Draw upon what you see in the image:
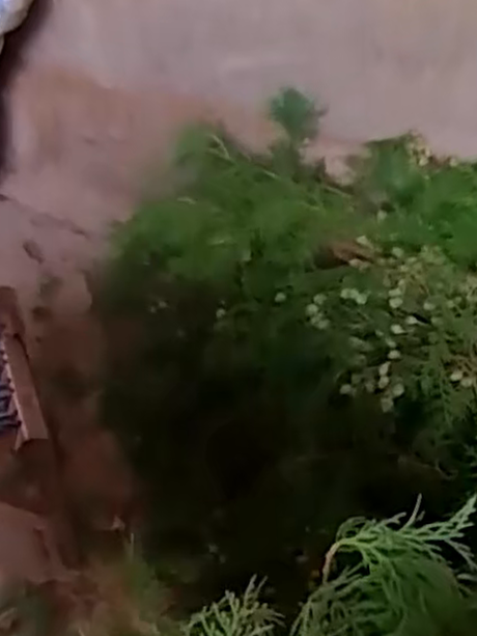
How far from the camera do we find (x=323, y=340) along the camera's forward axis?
81.2 centimetres

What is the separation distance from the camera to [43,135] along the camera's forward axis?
1331 millimetres

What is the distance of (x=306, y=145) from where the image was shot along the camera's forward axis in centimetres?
111.4

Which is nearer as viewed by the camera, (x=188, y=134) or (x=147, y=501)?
(x=147, y=501)

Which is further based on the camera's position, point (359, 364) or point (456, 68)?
point (456, 68)

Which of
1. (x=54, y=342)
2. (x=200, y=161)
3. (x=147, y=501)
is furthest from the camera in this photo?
(x=54, y=342)

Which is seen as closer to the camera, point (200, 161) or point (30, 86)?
point (200, 161)

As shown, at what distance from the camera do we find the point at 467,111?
43.24 inches

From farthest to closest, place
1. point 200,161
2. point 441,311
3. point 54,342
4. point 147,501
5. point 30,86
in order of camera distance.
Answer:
point 30,86, point 54,342, point 200,161, point 147,501, point 441,311

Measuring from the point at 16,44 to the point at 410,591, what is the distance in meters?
1.279

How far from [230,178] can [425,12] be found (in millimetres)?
370

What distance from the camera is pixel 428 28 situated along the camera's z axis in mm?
1073

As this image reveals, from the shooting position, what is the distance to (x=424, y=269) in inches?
33.94

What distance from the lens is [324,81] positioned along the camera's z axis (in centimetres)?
120.9

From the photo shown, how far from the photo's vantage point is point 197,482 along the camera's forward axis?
2.980 ft

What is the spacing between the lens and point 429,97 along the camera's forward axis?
3.852 feet

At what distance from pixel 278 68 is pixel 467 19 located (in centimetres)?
29.9

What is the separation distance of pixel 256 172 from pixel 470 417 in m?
0.429

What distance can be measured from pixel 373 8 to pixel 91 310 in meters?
0.635

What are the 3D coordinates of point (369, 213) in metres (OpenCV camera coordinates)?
(0.177, -0.141, 1.001)

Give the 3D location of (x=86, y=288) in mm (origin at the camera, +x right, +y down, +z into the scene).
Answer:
(-257, -49, 1236)

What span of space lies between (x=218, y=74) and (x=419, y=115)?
341 millimetres

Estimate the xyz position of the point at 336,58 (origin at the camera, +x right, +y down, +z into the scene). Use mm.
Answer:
(153, -405, 1159)
